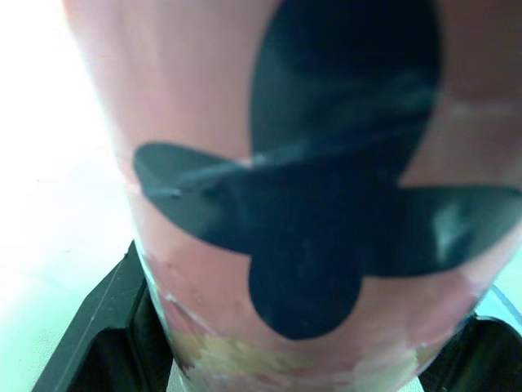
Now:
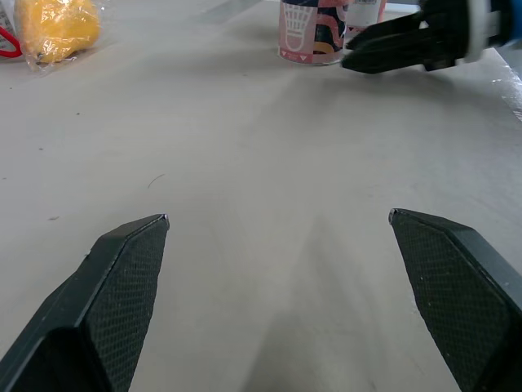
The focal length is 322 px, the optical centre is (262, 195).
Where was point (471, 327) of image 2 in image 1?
on the gripper
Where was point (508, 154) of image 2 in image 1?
out of view
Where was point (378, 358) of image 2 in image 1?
out of view
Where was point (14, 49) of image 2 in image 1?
out of view
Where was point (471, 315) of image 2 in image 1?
on the gripper
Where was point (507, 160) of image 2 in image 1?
out of view
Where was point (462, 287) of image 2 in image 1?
on the gripper
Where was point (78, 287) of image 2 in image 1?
on the gripper
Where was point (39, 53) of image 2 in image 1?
out of view
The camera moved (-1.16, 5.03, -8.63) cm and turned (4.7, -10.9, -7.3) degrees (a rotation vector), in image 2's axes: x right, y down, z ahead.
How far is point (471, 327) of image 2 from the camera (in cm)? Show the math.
In image 1: it moves with the camera, so can't triangulate
Estimated depth ≈ 6.4 cm
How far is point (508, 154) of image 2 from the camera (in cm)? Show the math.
In image 1: out of view, so can't triangulate
Estimated depth ≈ 21.0 cm
